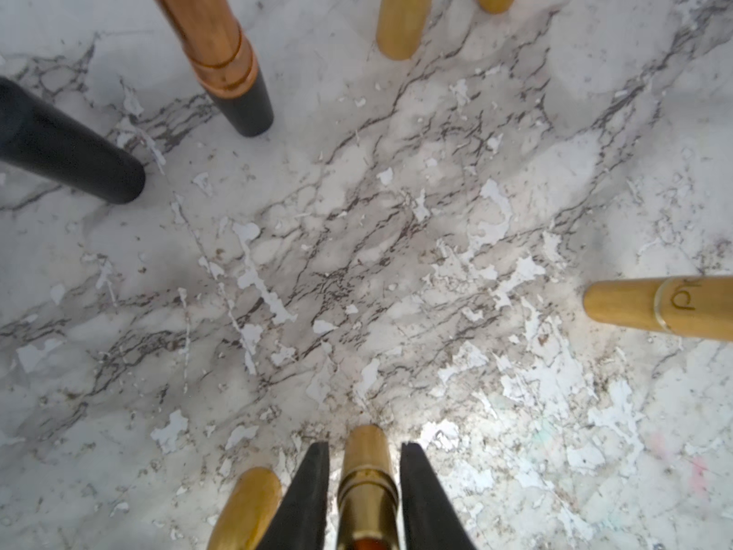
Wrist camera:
[request] Let me check the distance from the gold lipstick @ (367, 480) to the counter @ (392, 248).
1: 4.9 cm
2: 7.9 cm
3: 12.9 cm
4: 3.0 cm
[reply] 2
[request] Distance between the spot at (617, 261) and the spot at (519, 113) please
1: 4.9 cm
2: 7.6 cm
3: 2.1 cm
4: 3.2 cm
[reply] 2
[request] Hey, which is nearer the camera, the spot at (617, 261) or the gold lipstick @ (367, 480)?
1: the spot at (617, 261)
2: the gold lipstick @ (367, 480)
[reply] 2
[request] Which is nearer to the camera, would you say: the spot at (205, 35) or the counter @ (392, 248)?
1: the counter @ (392, 248)
2: the spot at (205, 35)
[reply] 2
